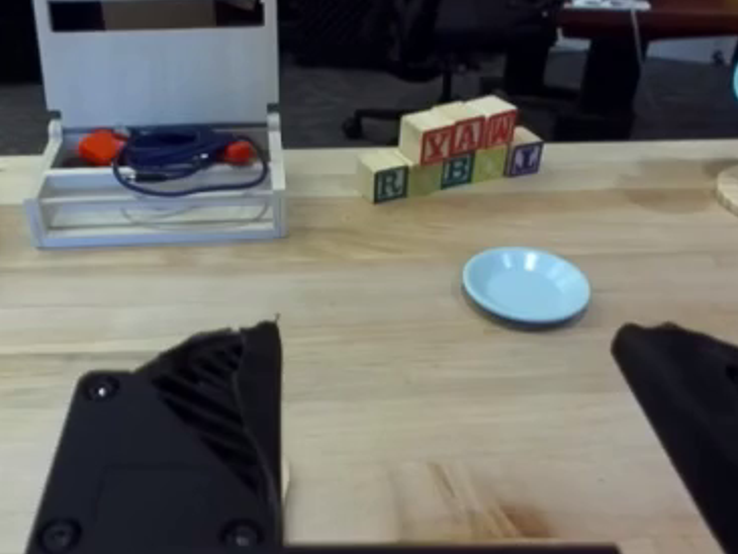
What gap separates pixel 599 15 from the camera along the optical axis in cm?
139.2

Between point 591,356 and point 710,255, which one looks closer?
point 591,356

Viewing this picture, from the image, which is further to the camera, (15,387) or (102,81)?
(102,81)

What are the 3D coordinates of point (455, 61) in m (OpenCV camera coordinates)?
(0.250, -0.635, 2.227)

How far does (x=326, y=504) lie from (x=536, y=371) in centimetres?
15.5

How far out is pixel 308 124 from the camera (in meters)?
2.762

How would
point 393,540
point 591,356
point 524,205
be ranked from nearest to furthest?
point 393,540 < point 591,356 < point 524,205

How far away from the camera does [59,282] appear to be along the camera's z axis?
48.3 centimetres

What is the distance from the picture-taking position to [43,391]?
39.9 centimetres

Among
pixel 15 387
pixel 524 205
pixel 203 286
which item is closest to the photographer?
pixel 15 387

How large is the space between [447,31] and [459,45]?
0.187 feet

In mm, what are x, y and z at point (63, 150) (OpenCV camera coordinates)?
(-240, -100, 556)

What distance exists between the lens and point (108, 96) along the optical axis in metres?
0.567

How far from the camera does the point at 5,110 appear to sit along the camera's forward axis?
9.306 feet

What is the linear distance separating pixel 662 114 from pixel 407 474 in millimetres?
2796

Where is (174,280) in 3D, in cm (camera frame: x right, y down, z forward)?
(-13.3, 0.2, 49.2)

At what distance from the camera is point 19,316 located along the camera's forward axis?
452 mm

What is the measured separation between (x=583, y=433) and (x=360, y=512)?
12.9cm

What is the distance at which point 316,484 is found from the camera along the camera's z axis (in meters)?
0.361

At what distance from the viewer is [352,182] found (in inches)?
24.21

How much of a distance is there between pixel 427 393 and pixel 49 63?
386mm

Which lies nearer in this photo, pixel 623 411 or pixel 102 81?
pixel 623 411

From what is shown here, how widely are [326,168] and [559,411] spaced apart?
309 millimetres
